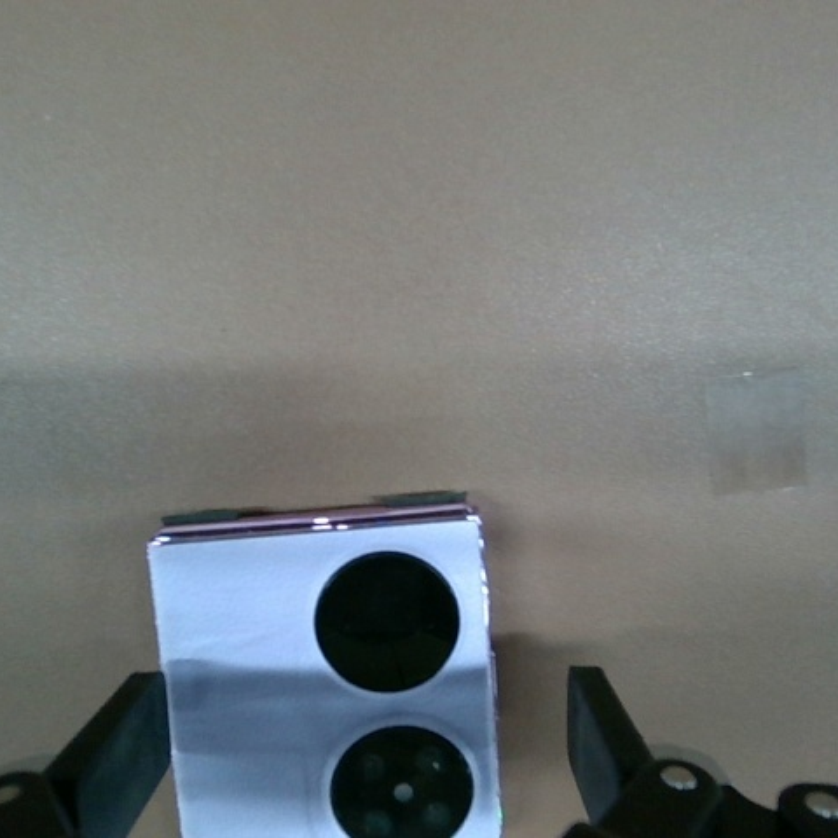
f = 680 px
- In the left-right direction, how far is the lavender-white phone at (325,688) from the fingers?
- About 1.0 centimeters to the left, I think.
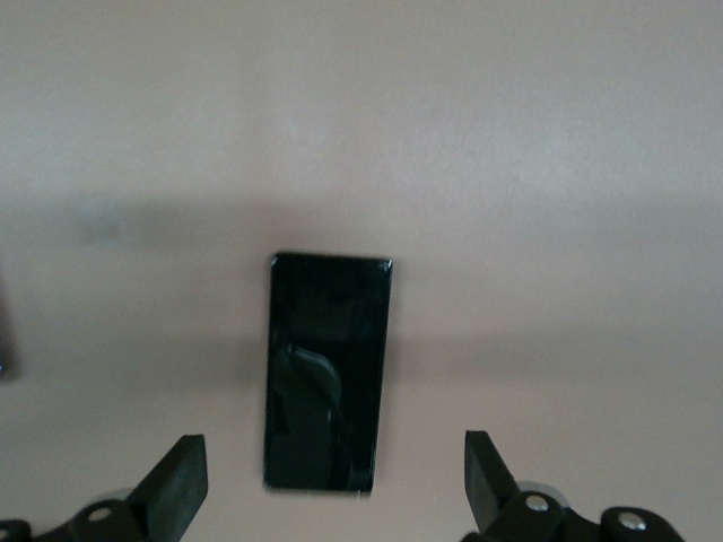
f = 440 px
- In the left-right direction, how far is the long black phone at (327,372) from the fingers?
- About 1.3 centimeters to the left, I think.
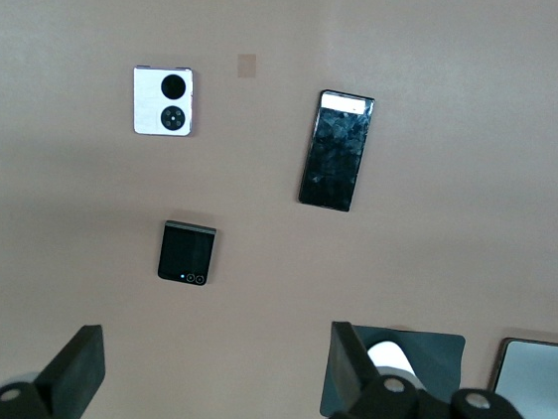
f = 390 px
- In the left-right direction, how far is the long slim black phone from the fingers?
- About 13.7 centimeters to the right, I think.
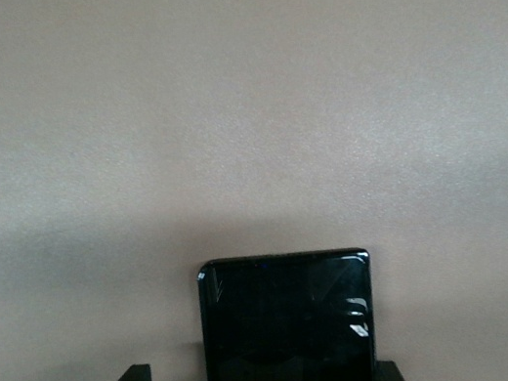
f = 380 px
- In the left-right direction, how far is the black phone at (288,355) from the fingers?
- About 1.0 centimeters to the right, I think.
